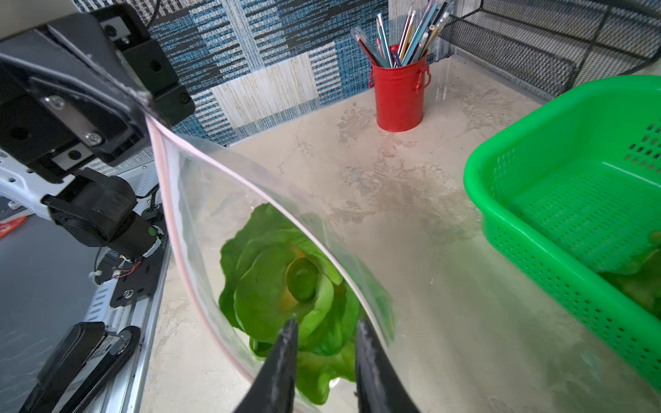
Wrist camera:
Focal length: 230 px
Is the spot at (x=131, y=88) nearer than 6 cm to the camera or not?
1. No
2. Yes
1
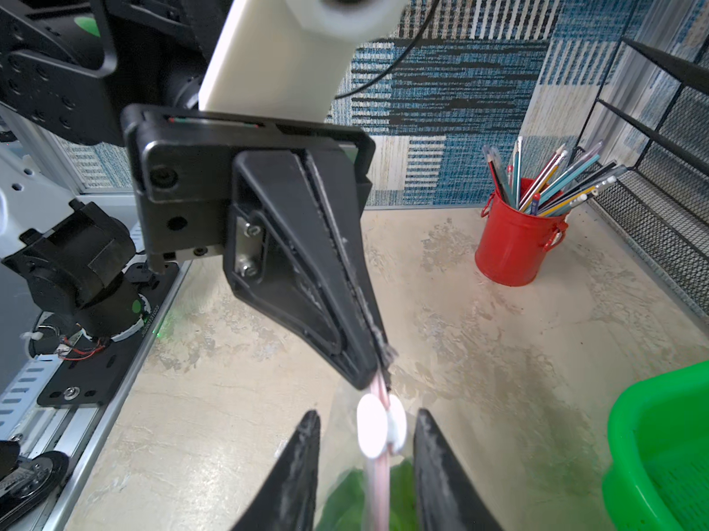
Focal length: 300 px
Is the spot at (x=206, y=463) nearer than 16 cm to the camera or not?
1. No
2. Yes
1
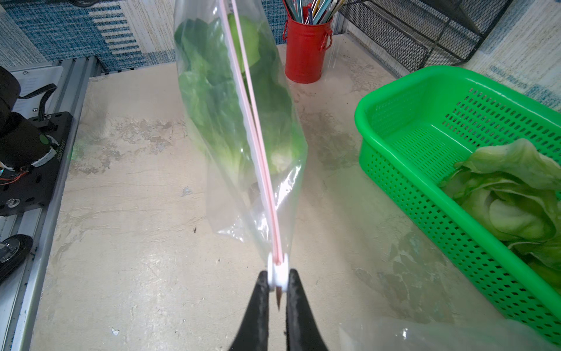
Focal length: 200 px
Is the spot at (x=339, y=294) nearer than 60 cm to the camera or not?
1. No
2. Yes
2
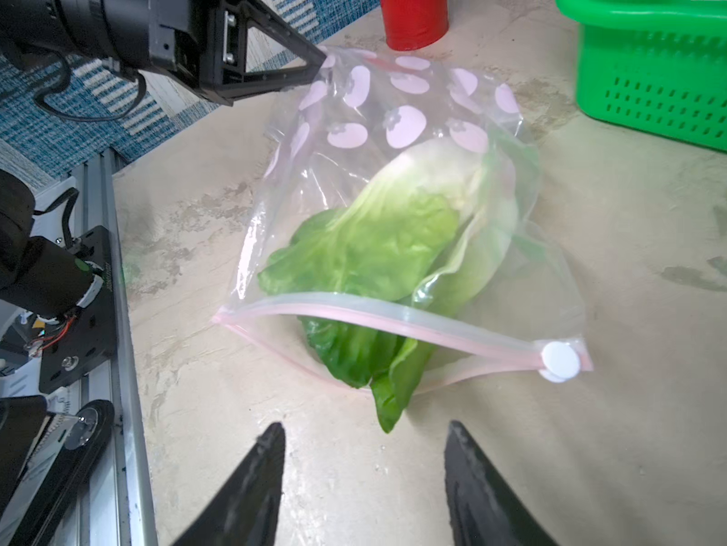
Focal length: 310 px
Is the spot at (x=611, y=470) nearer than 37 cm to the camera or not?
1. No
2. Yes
2
